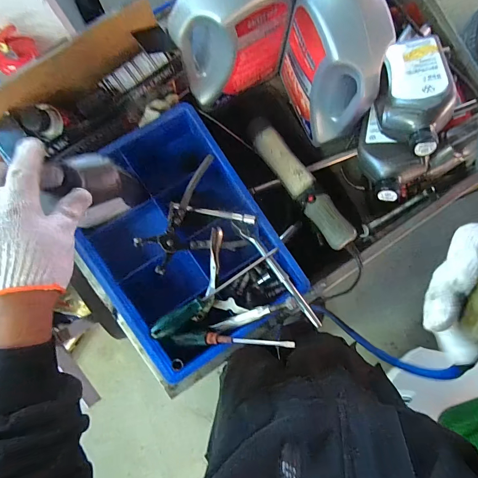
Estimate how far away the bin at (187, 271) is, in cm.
54.0
